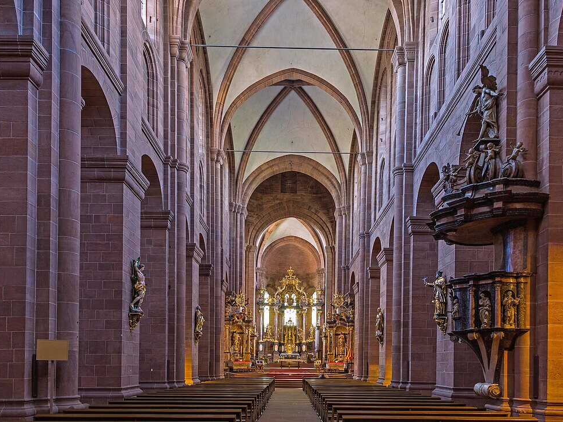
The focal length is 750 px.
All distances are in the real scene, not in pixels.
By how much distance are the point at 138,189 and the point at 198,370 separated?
17369 millimetres

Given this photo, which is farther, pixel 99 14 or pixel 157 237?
pixel 157 237

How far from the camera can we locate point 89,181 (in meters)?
15.3

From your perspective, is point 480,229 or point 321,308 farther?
point 321,308

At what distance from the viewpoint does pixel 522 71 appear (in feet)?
39.5

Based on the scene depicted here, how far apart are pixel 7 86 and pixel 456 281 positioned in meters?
7.45

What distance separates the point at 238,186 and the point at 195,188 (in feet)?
57.6

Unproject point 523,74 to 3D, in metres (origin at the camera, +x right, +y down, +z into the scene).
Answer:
(3.87, -2.18, 11.97)

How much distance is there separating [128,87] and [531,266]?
910cm

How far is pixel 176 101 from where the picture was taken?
2360 cm

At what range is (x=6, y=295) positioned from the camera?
1004 cm

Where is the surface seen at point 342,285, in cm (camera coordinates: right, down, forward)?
(375, 465, 4658)

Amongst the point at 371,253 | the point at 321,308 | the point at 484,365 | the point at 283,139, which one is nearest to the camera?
the point at 484,365

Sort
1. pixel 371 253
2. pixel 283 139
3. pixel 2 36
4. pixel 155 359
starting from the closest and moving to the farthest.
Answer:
1. pixel 2 36
2. pixel 155 359
3. pixel 371 253
4. pixel 283 139

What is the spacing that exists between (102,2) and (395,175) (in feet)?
37.8

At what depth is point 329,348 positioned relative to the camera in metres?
53.0

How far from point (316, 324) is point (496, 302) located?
55.2m

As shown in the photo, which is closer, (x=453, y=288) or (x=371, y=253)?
(x=453, y=288)

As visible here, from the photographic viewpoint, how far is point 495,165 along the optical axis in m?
11.9

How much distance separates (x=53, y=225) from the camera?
1080cm

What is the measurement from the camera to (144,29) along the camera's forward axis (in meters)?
20.1

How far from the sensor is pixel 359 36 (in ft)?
101

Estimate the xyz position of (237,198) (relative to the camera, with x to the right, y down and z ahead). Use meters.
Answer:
(-2.70, -0.74, 45.79)
